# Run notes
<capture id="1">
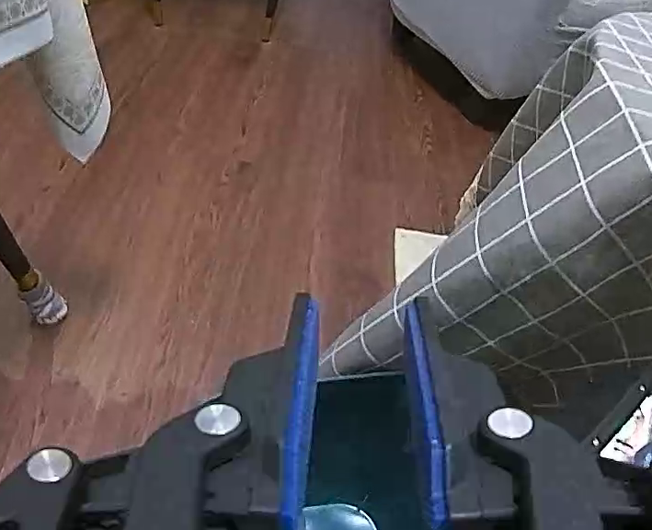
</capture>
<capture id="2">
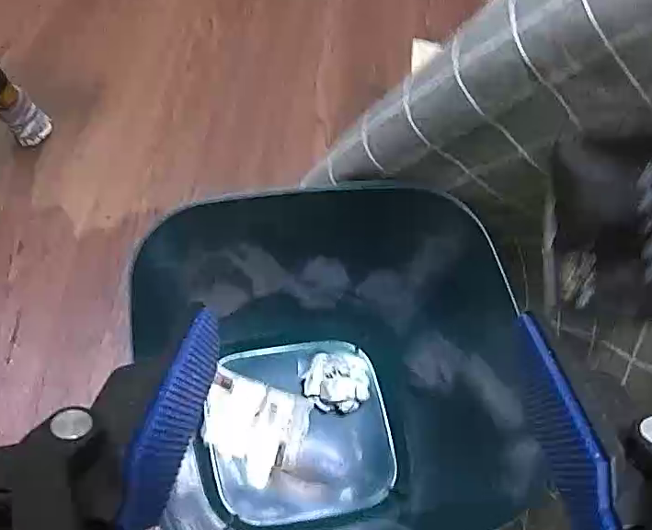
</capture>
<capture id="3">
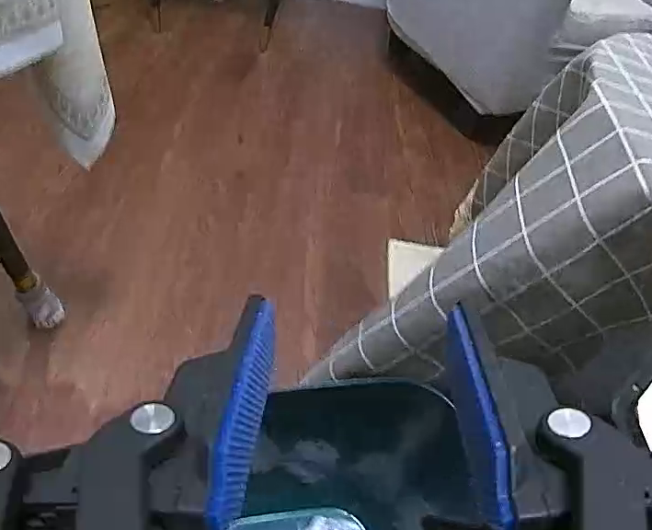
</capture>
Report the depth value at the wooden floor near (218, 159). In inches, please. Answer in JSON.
{"estimate_in": 41}
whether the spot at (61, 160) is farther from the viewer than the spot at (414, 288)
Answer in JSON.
{"estimate": true}
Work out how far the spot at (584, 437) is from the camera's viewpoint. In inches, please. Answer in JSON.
{"estimate_in": 3}
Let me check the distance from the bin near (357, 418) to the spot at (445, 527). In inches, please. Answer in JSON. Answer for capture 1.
{"estimate_in": 16}
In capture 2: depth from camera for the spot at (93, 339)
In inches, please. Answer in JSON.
{"estimate_in": 22}
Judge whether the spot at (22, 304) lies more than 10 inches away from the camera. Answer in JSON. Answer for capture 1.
{"estimate": true}
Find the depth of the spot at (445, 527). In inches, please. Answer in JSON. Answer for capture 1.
{"estimate_in": 3}
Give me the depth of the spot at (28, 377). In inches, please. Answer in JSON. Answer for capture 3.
{"estimate_in": 27}
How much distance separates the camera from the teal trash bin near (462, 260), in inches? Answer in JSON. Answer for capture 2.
{"estimate_in": 15}
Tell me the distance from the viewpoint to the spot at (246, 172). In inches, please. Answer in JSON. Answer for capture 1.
{"estimate_in": 39}
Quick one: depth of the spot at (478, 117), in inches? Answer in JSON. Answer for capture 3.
{"estimate_in": 52}
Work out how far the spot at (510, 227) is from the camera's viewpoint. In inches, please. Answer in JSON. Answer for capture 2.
{"estimate_in": 15}
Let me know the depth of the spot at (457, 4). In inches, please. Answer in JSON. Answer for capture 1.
{"estimate_in": 43}
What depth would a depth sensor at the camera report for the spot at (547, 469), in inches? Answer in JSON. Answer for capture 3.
{"estimate_in": 3}
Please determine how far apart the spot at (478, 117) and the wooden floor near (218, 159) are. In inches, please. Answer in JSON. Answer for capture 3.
{"estimate_in": 26}
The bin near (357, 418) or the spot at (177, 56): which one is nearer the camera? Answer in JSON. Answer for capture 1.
{"estimate": "bin near (357, 418)"}
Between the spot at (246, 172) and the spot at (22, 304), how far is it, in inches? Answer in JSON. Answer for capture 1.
{"estimate_in": 18}
